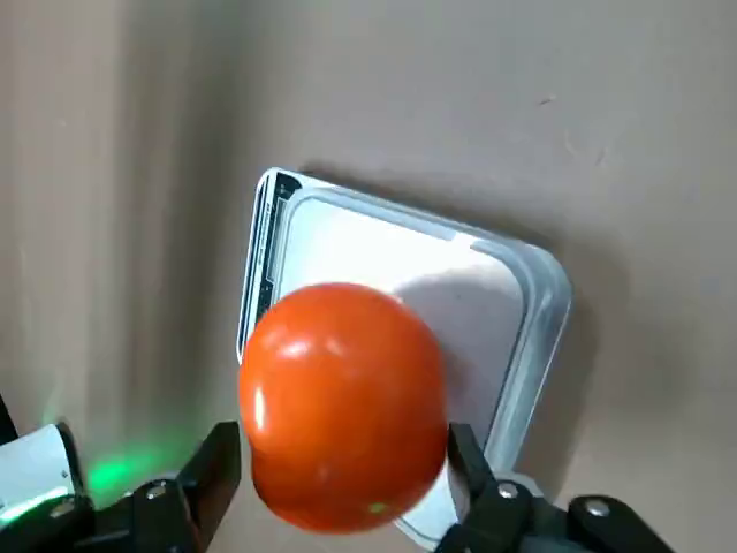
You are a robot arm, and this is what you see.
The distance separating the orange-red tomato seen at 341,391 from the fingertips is 0.037 metres.
